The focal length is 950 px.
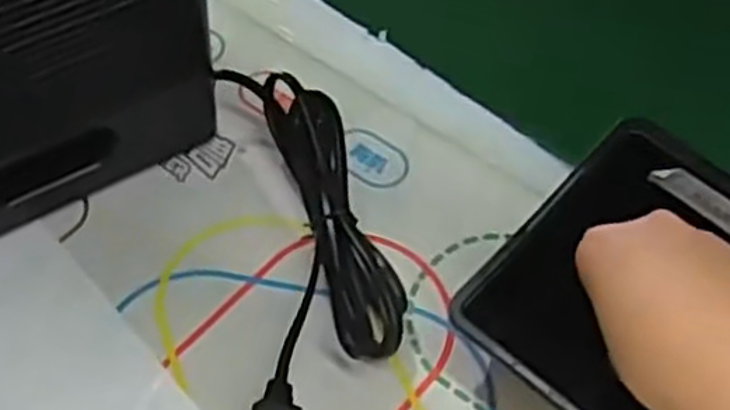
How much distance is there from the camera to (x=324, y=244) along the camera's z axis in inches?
18.44

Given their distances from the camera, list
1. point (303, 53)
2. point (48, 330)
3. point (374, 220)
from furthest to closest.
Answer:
1. point (303, 53)
2. point (374, 220)
3. point (48, 330)

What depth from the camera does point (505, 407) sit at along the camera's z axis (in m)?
0.444

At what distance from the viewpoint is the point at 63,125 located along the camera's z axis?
1.464 feet

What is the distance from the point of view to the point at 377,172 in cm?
52.5

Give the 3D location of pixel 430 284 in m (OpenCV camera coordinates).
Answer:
(0.033, 0.041, 0.485)

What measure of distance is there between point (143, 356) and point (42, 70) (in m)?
0.139

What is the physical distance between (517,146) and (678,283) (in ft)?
0.589

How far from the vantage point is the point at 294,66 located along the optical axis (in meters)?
0.569

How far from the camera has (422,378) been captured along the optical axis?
450 mm

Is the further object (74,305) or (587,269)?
(74,305)

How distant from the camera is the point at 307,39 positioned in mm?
576

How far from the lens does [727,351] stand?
34.4 cm

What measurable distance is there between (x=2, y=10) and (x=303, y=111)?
0.163 m

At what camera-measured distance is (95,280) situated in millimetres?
467

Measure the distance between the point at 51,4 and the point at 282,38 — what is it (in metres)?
0.196

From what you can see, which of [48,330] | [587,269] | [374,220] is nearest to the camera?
[587,269]

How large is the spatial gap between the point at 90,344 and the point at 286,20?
23.8 centimetres

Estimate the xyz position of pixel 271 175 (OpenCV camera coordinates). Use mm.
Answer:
(-51, -16, 516)

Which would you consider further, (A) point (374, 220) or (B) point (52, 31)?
(A) point (374, 220)

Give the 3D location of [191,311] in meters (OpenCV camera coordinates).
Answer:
(-0.085, 0.052, 0.461)

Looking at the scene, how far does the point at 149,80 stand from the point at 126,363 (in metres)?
0.136

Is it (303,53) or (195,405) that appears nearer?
(195,405)
